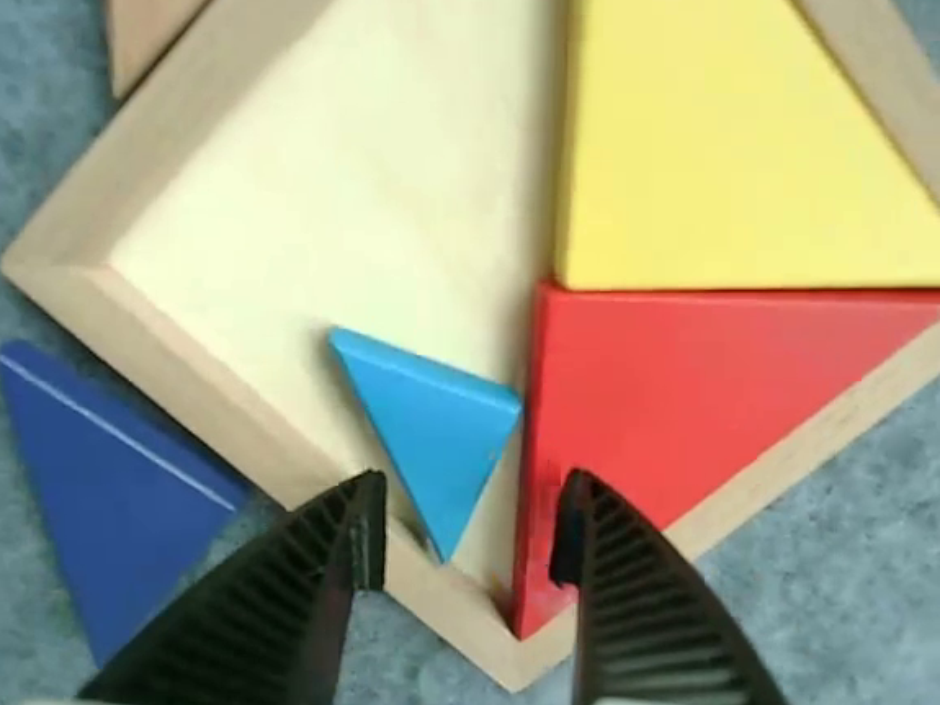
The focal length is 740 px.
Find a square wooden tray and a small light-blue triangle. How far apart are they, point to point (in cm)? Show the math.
Square wooden tray: at (139, 336), depth ≈ 11.7 cm
Small light-blue triangle: at (430, 429), depth ≈ 12.3 cm
Difference across the image ≈ 4.9 cm
Depth difference = 12.3 - 11.7 = 0.6 cm
Distance = √(difference across the image² + depth difference²) = √(4.9² + 0.6²) = 4.9 cm
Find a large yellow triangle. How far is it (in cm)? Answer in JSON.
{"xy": [710, 141], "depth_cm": 10.8}
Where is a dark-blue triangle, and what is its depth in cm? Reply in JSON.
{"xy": [100, 484], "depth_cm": 12.6}
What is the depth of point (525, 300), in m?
0.124
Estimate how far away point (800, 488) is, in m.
0.141
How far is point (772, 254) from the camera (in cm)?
11.5
